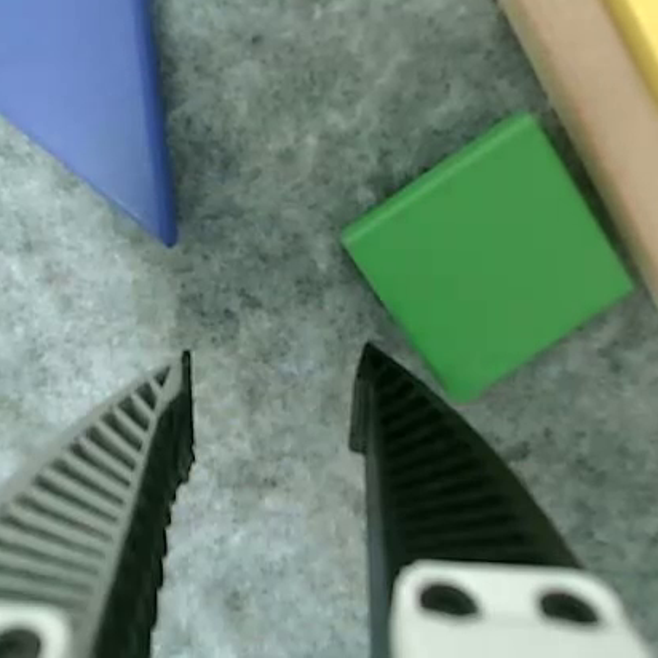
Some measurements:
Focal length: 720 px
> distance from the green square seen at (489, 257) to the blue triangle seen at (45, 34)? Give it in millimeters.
78 millimeters
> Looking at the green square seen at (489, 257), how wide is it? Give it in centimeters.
3.6 centimeters
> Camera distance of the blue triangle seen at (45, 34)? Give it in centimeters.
11.0 centimeters
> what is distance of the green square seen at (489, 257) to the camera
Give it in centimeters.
11.9 centimeters
